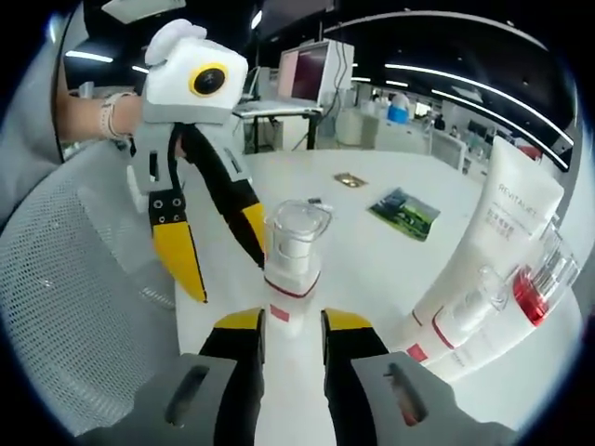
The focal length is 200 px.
Of the bottle at <292, 263> and the spot at <297, 134>, the one in front from the camera's view is the bottle at <292, 263>.
Between the spot at <417, 91> and the spot at <274, 152>, the one more in the foreground is the spot at <274, 152>.
The distance of the spot at <205, 286> from the bottle at <292, 263> is about 6 in.
The distance between the lens and the spot at <205, 286> is 8 in.
Judging by eye, the spot at <399, 330> is 6 in from the camera.
The spot at <340, 218> sits 12 in from the camera.
distance from the spot at <274, 152> to the spot at <297, 134> is roughly 62 in
